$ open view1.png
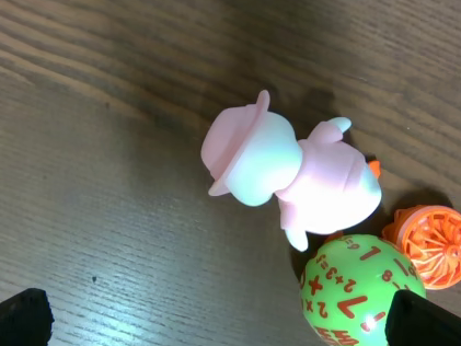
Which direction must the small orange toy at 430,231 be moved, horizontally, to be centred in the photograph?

left

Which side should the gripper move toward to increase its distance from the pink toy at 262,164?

left

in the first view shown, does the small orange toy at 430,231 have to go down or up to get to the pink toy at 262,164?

up

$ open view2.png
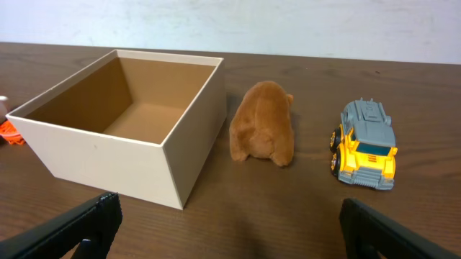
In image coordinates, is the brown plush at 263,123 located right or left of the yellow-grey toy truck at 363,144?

left

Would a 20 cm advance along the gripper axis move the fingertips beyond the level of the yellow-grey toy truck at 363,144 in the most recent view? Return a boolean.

true

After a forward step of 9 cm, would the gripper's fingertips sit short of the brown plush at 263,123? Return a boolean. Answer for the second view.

true

